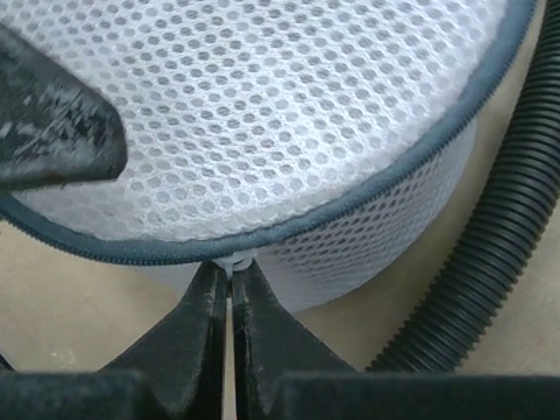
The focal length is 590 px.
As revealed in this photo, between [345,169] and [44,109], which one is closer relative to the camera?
[44,109]

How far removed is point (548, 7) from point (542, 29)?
0.40 inches

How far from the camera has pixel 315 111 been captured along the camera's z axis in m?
0.136

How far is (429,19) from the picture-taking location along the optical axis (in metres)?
0.133

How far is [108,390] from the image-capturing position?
0.033m

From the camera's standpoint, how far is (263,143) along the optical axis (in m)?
0.136

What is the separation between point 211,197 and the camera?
0.439 ft

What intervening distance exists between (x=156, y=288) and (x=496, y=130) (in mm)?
160

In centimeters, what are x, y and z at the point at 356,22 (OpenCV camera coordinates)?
(1.7, -4.4, 13.9)

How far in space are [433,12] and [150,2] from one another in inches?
2.76

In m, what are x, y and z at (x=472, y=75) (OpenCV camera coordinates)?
(0.039, -0.028, 0.125)

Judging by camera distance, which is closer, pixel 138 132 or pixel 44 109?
pixel 44 109

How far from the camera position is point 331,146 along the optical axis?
0.133m

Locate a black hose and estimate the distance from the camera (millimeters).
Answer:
[557, 104], 229 millimeters

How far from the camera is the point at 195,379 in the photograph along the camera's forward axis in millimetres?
74

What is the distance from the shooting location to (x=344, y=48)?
0.138m

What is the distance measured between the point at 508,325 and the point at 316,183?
130mm

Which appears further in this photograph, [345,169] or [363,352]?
[363,352]
